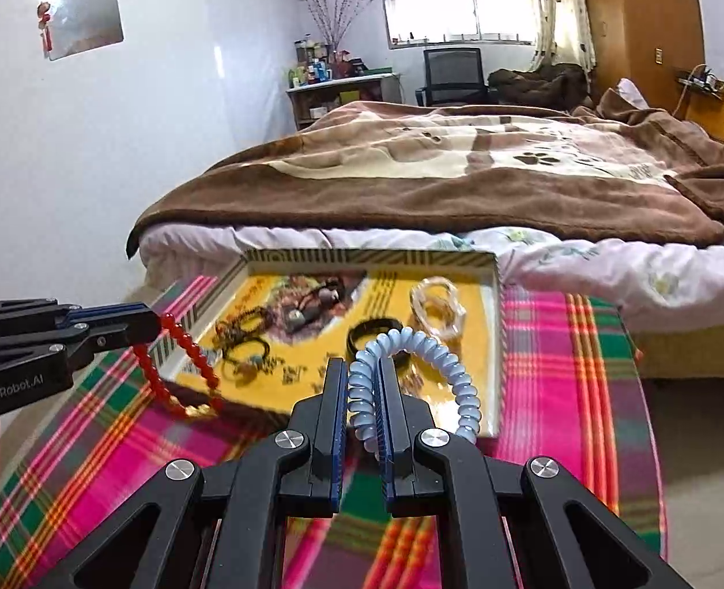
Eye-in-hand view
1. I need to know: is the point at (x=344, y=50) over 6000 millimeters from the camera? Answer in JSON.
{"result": false}
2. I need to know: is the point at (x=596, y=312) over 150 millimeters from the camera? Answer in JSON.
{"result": true}
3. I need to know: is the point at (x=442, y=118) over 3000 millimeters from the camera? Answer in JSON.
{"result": false}
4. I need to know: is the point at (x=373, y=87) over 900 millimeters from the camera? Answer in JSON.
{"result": true}
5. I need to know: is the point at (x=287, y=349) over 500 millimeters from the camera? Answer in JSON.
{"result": false}
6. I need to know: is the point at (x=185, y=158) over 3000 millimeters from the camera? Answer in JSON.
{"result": false}
